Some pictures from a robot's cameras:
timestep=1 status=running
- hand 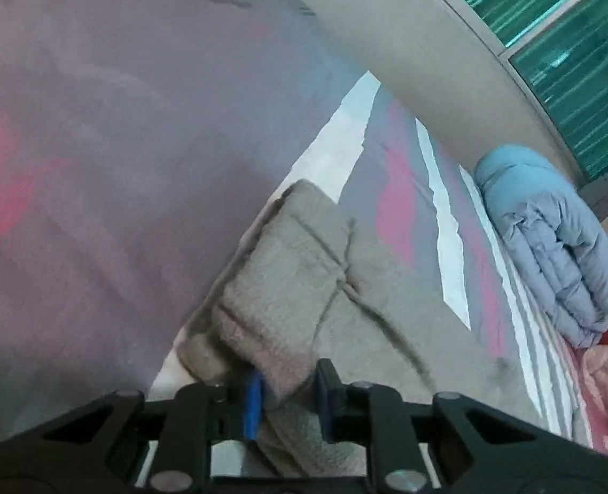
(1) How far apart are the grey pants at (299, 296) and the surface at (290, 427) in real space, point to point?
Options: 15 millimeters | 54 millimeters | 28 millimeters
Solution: 54 millimeters
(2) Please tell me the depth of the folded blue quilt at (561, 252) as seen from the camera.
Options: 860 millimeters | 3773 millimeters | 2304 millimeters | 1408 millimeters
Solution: 860 millimeters
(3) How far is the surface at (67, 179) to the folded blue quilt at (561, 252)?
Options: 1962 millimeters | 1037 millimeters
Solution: 1037 millimeters
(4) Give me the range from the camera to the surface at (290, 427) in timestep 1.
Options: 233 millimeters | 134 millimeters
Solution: 134 millimeters
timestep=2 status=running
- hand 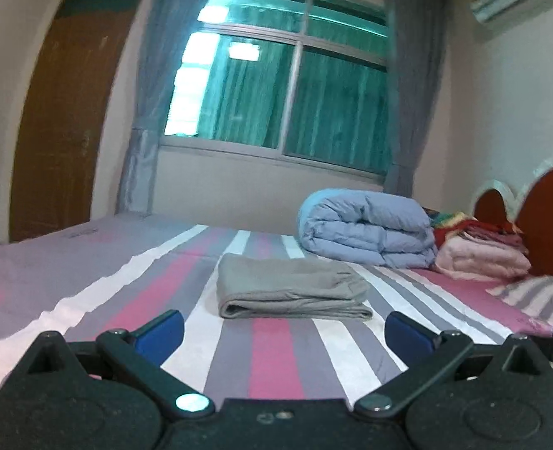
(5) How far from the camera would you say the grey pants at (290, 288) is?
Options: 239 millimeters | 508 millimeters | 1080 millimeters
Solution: 508 millimeters
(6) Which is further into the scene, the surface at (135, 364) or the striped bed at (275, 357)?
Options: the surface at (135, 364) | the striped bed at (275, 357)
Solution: the striped bed at (275, 357)
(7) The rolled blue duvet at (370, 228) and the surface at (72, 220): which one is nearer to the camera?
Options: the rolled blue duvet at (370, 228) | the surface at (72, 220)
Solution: the rolled blue duvet at (370, 228)
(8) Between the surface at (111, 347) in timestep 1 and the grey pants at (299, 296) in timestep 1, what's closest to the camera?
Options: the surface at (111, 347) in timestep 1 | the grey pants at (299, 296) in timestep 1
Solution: the surface at (111, 347) in timestep 1
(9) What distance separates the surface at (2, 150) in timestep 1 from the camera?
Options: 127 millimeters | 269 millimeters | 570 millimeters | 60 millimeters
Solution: 127 millimeters
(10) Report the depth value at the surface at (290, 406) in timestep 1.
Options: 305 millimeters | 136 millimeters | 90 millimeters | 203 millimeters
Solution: 136 millimeters
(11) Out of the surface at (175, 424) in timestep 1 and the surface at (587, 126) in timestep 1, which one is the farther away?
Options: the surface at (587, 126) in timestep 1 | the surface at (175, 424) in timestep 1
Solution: the surface at (587, 126) in timestep 1
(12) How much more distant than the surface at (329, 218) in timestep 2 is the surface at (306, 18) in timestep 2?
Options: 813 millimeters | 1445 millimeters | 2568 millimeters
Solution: 813 millimeters
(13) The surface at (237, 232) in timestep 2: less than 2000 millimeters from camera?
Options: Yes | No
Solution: Yes
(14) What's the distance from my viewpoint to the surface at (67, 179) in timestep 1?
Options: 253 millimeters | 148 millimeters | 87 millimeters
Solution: 148 millimeters
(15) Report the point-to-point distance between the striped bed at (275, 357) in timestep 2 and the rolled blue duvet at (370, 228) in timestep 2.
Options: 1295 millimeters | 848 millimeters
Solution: 848 millimeters
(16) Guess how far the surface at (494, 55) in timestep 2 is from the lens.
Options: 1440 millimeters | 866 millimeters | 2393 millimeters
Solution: 1440 millimeters
